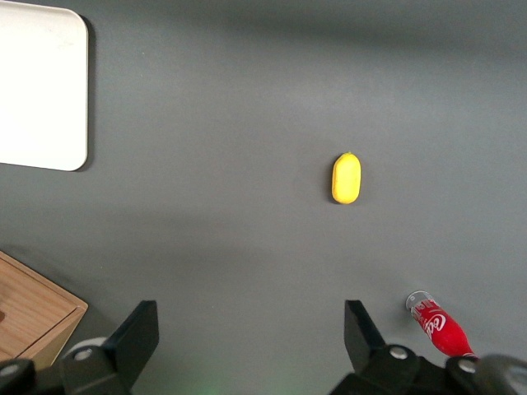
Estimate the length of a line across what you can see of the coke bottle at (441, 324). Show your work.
Physical size ≈ 4.8 cm
Edge pixels: (427, 335), (451, 318)
Apparent size = √((451 - 427)² + (335 - 318)²) = 29 px
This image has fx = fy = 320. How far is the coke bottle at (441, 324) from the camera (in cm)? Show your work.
Depth = focal length × physical size / apparent size = 320 × 4.8 / 29 = 53.0 cm
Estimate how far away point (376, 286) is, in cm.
61.1
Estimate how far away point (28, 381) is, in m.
0.095
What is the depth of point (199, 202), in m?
0.580
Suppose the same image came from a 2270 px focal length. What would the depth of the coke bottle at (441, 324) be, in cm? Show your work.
Depth = focal length × physical size / apparent size = 2270 × 4.8 / 29 = 375.7 cm
